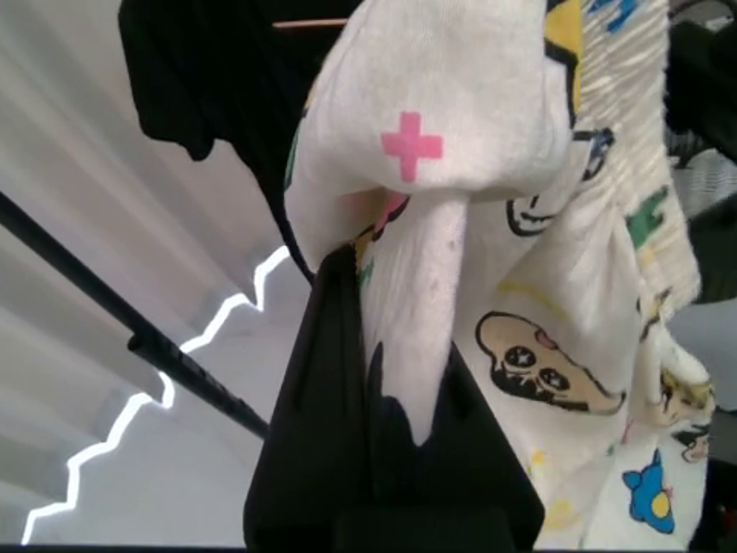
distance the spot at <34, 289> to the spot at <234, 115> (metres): 0.90
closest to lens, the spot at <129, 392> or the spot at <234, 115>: spot at <234, 115>
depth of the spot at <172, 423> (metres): 1.41
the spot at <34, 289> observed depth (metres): 1.16
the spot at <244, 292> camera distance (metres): 1.61
